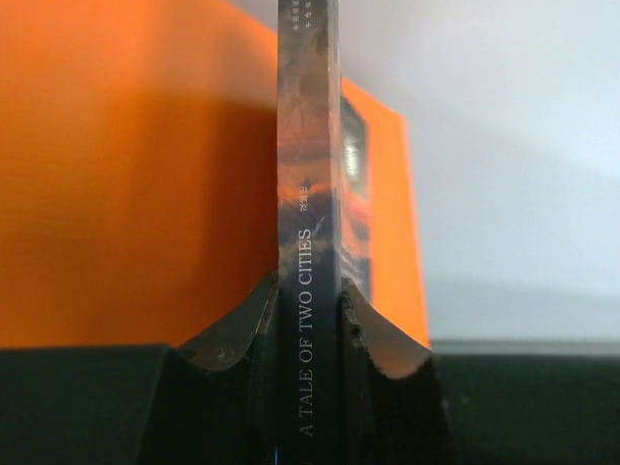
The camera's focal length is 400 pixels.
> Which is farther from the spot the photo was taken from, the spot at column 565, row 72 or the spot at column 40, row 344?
spot at column 565, row 72
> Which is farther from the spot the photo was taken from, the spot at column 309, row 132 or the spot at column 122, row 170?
spot at column 122, row 170
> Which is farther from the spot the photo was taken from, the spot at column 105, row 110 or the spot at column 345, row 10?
spot at column 345, row 10
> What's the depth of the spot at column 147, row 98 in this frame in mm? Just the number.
179
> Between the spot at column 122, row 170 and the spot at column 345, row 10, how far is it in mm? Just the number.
315
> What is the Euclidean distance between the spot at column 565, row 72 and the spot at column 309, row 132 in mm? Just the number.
382
